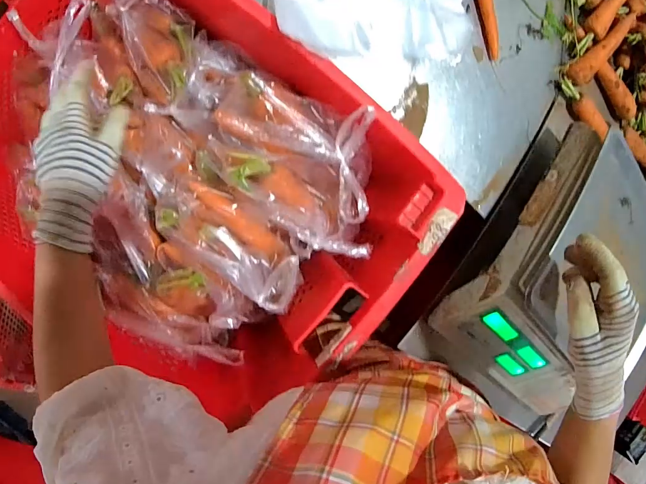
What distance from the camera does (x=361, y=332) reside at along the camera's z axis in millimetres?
410

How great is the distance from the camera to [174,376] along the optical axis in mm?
468

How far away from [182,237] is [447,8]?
16.48 inches

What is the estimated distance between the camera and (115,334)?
445mm

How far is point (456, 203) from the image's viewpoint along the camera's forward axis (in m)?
0.414

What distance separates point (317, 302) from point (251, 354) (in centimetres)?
14.9

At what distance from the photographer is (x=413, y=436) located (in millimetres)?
235

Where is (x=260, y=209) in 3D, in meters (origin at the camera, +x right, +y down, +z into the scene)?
(-0.075, -0.039, 0.457)

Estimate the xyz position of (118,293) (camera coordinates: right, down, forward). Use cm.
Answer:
(-26.0, 7.3, 44.3)

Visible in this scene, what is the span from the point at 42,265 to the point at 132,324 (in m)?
0.215

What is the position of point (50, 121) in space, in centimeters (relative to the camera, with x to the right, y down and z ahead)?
(-24.7, -10.4, 27.1)

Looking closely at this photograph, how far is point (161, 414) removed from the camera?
237 mm

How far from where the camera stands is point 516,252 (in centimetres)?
38.9

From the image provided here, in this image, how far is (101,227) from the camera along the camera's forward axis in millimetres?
436

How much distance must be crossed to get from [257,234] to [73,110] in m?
0.255

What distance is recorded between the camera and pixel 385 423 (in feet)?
0.781

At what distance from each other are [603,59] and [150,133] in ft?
2.160

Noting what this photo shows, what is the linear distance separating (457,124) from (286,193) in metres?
0.222
